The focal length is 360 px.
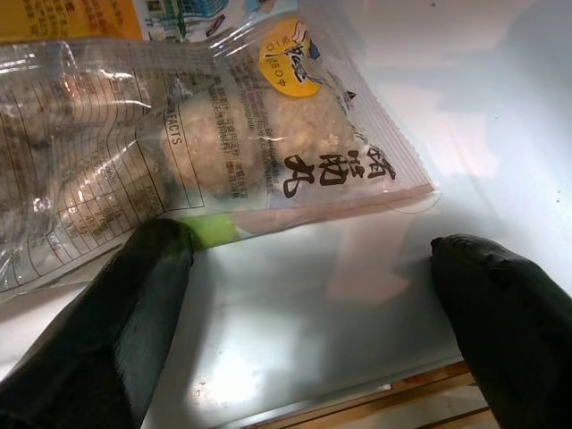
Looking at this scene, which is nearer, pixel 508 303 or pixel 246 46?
pixel 508 303

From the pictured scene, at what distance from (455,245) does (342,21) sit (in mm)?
91

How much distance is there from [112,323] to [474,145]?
11.9 centimetres

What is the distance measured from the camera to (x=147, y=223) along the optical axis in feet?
0.300

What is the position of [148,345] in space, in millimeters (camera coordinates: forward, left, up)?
(70, 27, -26)

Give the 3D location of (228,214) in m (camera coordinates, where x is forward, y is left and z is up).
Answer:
(0.099, 0.016, -0.001)

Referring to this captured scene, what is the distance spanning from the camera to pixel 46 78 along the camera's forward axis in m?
0.091

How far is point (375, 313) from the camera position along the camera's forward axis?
0.333 ft

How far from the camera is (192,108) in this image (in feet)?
0.305

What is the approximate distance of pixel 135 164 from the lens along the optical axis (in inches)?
3.50

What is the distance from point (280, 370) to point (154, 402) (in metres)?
0.032

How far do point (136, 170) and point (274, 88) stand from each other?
4.4 cm

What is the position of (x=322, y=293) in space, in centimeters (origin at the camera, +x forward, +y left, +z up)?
(10.3, -1.0, -2.4)

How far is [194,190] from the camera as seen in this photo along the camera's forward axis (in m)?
0.094

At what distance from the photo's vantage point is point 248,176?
0.096 meters

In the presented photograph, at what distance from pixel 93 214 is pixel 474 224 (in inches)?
4.29

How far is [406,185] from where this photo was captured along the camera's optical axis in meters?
0.108

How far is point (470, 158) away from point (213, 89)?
0.284ft

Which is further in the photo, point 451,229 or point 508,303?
point 451,229

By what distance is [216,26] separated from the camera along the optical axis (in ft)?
0.382
